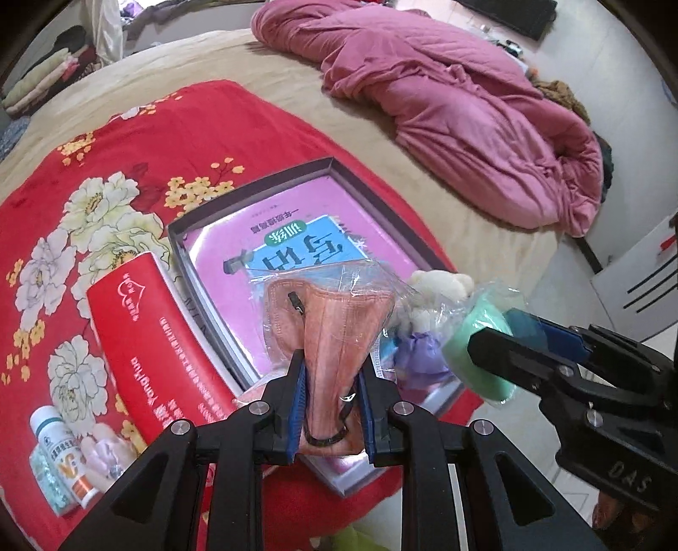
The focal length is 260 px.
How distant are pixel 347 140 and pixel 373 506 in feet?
1.703

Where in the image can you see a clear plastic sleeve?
(326, 322)

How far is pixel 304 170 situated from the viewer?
30.5 cm

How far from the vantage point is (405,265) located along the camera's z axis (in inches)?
11.51

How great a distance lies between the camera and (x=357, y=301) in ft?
0.346

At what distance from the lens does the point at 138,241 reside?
24.3 centimetres

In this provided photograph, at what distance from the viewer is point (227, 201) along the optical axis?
266 millimetres

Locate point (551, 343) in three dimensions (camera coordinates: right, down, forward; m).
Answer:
(0.116, 0.029, 0.102)

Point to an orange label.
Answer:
(64, 449)

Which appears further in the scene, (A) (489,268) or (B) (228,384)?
(A) (489,268)

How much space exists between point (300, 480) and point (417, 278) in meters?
0.204

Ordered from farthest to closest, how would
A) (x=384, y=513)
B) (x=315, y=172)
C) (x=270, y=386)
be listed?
(x=315, y=172) → (x=384, y=513) → (x=270, y=386)

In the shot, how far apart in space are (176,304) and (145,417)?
3.07 inches

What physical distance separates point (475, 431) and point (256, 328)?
0.204m

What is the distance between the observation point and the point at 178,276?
240 mm

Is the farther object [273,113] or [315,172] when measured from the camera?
[273,113]

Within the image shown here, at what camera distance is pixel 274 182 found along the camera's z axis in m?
0.291

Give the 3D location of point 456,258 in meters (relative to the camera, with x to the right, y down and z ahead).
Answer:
(0.165, -0.043, 0.326)

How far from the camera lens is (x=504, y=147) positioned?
13.71 inches
